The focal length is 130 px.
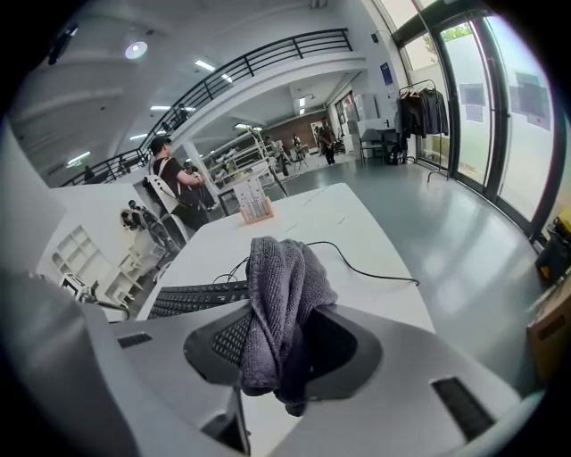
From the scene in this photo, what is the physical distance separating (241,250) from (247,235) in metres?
0.065

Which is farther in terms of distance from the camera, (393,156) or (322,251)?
(393,156)

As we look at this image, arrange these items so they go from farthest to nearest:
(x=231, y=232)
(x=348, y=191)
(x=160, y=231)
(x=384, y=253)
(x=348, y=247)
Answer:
(x=160, y=231)
(x=231, y=232)
(x=348, y=191)
(x=348, y=247)
(x=384, y=253)

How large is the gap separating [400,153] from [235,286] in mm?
3447

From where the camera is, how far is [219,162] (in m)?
3.437

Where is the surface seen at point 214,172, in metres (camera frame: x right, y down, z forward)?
(-2.223, -1.856, 3.728)

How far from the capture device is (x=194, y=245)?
49.3cm

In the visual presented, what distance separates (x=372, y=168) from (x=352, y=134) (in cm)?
176.0

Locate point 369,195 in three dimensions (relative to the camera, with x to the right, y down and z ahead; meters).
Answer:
(1.191, -0.510, 1.689)

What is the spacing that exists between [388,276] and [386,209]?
1.623m

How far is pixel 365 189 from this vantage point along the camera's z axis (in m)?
1.862

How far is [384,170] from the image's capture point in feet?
7.105

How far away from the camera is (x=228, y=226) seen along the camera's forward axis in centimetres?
49.9

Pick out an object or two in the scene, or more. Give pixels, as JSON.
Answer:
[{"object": "bunched dark grey cloth", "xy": [280, 303]}]

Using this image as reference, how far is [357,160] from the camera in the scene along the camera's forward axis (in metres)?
3.303

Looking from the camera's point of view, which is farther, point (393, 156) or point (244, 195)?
point (393, 156)

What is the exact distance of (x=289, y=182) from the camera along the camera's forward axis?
138.05 inches

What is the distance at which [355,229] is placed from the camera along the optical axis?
0.253m
